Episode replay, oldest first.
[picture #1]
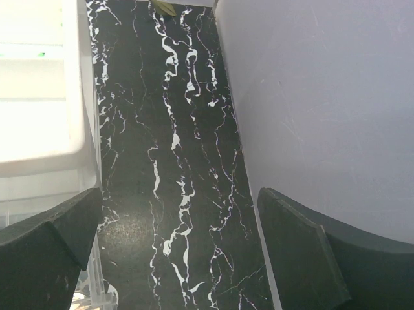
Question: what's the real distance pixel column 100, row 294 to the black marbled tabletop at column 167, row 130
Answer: 25.0 cm

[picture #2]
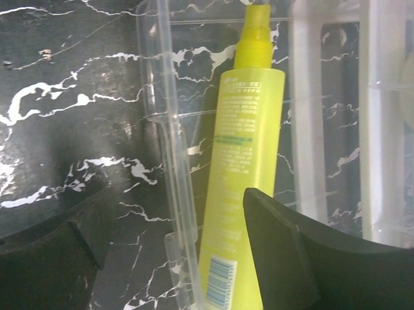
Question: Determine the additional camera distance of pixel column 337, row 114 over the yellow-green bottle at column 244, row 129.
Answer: 8.3 cm

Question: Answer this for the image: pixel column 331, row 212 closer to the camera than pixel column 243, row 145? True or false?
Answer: false

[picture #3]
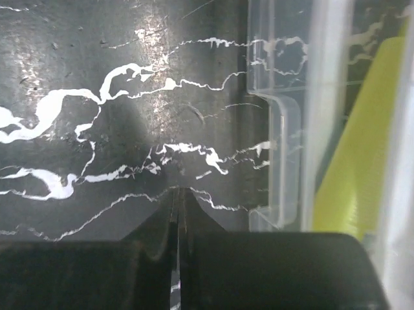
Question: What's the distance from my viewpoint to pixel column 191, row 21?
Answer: 16.3 cm

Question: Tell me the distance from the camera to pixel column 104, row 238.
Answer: 18.0 cm

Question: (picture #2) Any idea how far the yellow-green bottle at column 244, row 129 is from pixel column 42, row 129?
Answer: 12.1 cm

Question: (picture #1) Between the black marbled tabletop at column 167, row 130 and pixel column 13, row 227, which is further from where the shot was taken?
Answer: the black marbled tabletop at column 167, row 130

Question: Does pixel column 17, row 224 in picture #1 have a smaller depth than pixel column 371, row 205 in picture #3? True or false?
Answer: true

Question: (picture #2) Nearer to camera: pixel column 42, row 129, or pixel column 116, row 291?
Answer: pixel column 42, row 129

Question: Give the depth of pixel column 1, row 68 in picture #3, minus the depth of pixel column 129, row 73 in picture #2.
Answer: -3.9 cm

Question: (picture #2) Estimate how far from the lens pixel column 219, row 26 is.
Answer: 20.0 cm

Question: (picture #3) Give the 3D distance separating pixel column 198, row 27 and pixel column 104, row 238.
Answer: 14.5 cm

